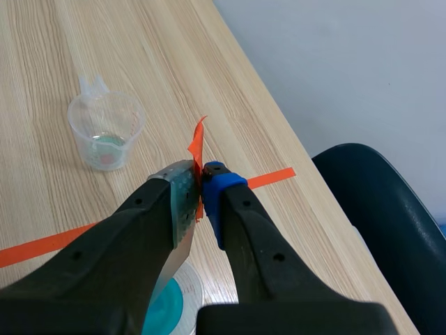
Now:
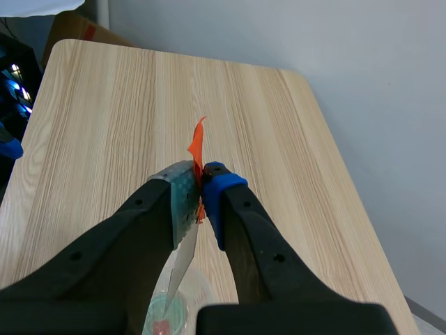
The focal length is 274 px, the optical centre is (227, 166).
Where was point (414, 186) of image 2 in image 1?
[302, 73]
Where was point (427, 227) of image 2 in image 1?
[318, 109]
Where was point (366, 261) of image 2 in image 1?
[263, 108]
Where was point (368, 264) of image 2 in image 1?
[265, 110]
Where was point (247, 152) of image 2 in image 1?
[154, 38]
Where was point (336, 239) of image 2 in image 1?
[238, 95]
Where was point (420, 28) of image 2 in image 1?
out of view
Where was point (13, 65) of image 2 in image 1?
out of view
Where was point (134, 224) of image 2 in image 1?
on the gripper
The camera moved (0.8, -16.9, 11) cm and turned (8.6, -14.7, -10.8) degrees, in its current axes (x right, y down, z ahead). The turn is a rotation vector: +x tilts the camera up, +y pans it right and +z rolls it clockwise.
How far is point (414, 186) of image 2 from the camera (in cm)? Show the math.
Same point in image 1: (302, 73)
Lens distortion: small
Without the rotation = (302, 73) rotated by (-8.6, 14.7, 10.8) degrees = (395, 132)
Shift in y = 132 - 186 = -54 px
Pixels from centre = 132 - 166 = -34 px
Depth = (focal length * move down - pixels from centre * move ahead) / shift = (274 * (-16.9) - (-34) * 11) / (-54) = (-4630.6 - (-374)) / (-54) = -4256.6 / (-54) = 78.8 cm
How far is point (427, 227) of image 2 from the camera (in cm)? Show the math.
Same point in image 1: (318, 109)
Lens distortion: small
Without the rotation = (318, 109) rotated by (-8.6, 14.7, 10.8) degrees = (409, 173)
Shift in y = 173 - 227 = -54 px
Pixels from centre = 173 - 166 = 7 px
Depth = (focal length * move down - pixels from centre * move ahead) / shift = (274 * (-16.9) - 7 * 11) / (-54) = (-4630.6 - 77) / (-54) = -4707.6 / (-54) = 87.2 cm
